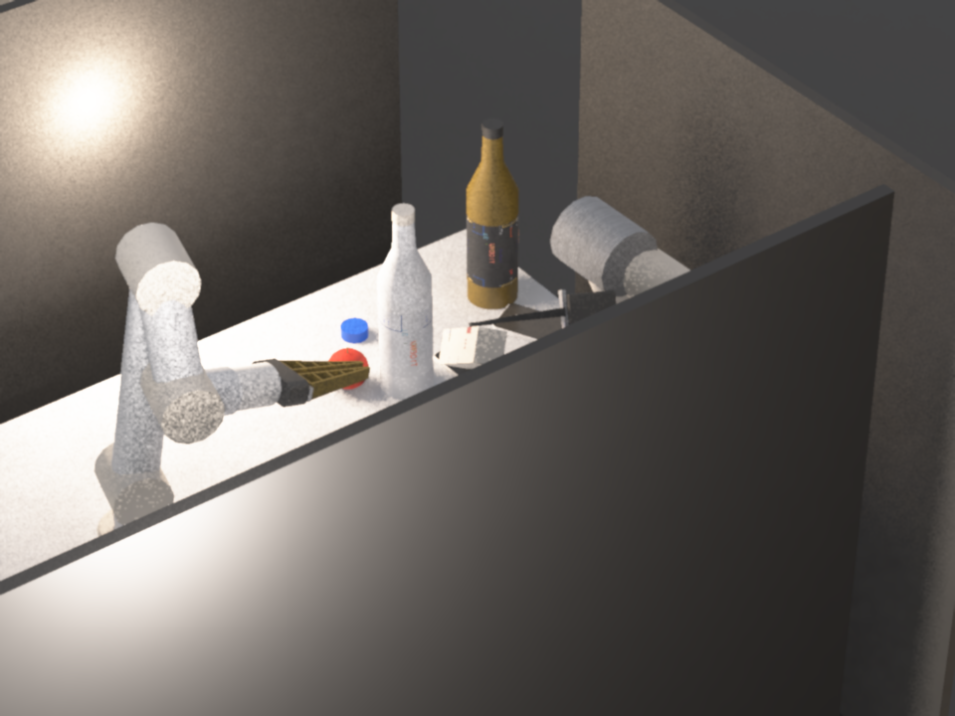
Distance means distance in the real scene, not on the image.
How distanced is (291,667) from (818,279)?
807mm

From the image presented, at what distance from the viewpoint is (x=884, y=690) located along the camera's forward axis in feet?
14.118

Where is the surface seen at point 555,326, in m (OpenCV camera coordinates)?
(0.114, -0.046, 4.159)

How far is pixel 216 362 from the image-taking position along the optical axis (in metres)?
4.106

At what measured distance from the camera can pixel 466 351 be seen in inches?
143.37

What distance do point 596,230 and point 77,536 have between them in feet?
2.639

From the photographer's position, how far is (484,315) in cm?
419.4

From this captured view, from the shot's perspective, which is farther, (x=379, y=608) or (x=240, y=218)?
(x=240, y=218)

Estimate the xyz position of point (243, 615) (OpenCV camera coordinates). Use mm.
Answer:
(-259, 284, 3153)

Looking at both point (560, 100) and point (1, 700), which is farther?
point (560, 100)

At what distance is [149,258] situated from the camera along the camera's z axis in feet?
11.478

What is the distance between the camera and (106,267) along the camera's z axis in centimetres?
423.2

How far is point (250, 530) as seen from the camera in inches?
121.65

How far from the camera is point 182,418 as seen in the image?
11.592 feet

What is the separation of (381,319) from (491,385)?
77.9 cm

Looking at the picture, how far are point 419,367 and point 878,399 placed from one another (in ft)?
2.143

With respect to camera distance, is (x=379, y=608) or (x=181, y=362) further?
(x=181, y=362)
